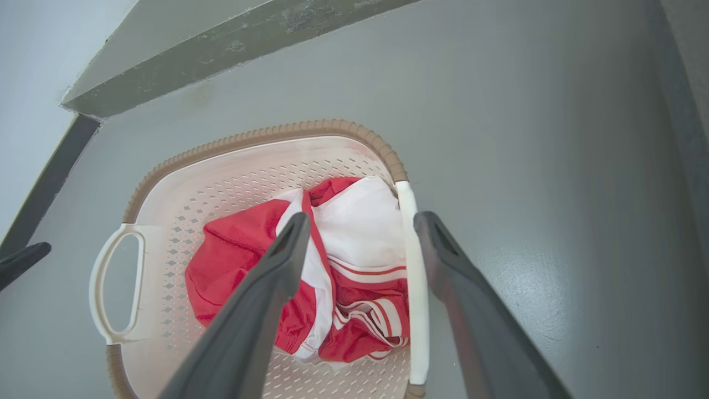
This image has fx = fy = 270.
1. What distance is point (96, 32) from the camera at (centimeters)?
Approximately 57.8 centimeters
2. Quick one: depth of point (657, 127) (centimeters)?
Approximately 23.4 centimeters
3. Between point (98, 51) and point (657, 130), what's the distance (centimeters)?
Approximately 99.6 centimeters
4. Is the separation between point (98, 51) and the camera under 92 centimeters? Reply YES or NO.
YES
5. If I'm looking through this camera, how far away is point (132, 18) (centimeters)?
Approximately 58.1 centimeters
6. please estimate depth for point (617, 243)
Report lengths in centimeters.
Approximately 22.9 centimeters
